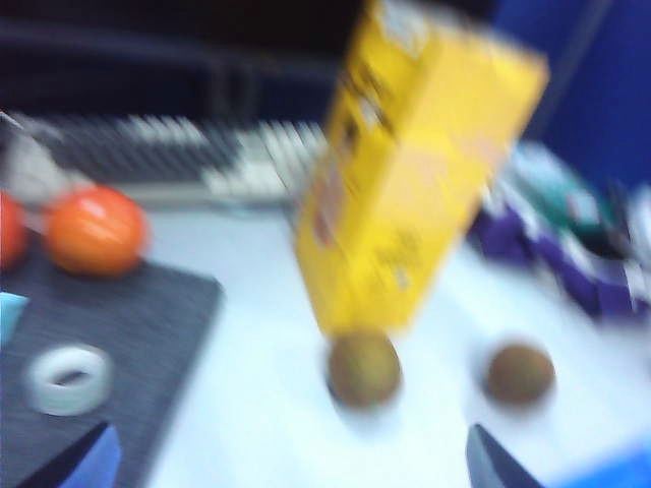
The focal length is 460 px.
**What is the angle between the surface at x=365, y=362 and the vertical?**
About 67°.

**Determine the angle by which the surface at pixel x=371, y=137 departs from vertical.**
About 5°.

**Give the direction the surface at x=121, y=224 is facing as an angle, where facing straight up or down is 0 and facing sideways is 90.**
About 45°.

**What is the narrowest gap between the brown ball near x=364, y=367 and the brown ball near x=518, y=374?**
About 96 mm.

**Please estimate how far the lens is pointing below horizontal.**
About 34°.

